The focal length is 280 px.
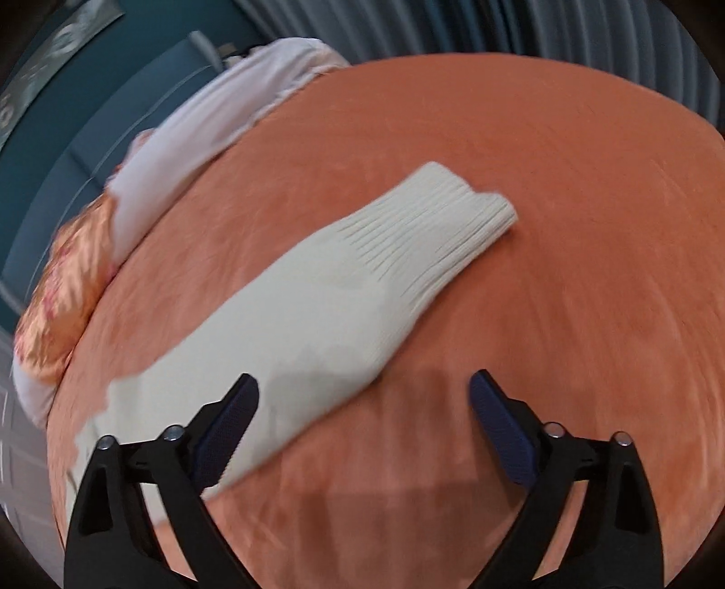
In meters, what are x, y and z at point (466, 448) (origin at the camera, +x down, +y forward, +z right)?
(0.063, 0.095, 0.042)

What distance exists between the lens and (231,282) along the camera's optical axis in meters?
0.23

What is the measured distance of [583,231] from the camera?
117 mm

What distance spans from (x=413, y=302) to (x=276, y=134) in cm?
44.2

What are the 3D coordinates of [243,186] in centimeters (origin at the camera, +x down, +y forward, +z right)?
(-14.8, 33.9, -16.5)

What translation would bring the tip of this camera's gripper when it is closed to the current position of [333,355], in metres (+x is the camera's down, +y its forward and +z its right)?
(-0.004, 0.012, -0.017)

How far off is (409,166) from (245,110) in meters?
0.62

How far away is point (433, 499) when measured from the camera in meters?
0.09

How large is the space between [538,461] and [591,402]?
0.173ft

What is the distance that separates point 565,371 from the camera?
0.09 metres

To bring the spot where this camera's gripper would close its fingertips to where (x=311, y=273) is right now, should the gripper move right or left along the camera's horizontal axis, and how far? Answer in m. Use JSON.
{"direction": "left", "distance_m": 0.034}

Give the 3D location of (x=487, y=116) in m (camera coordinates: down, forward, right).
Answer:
(-0.168, 0.206, 0.118)

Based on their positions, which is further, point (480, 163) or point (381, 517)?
point (480, 163)

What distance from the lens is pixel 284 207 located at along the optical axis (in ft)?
0.82

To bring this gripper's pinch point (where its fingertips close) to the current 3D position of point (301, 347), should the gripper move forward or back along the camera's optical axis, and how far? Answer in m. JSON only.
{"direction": "forward", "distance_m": 0.023}

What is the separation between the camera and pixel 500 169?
0.17 meters

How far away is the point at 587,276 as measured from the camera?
0.11m

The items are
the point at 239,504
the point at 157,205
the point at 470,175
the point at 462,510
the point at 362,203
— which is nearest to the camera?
the point at 462,510

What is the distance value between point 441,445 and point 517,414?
0.131ft

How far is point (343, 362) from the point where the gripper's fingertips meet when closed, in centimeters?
1.4

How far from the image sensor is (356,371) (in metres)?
0.13

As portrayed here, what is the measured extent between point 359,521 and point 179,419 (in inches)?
5.72

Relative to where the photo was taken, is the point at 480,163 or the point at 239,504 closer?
the point at 239,504

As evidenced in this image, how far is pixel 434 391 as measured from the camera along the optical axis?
0.11m

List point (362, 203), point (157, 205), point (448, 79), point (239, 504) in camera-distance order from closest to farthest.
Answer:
point (239, 504)
point (362, 203)
point (448, 79)
point (157, 205)

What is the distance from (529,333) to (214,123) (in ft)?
2.43

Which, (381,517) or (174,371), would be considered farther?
(174,371)
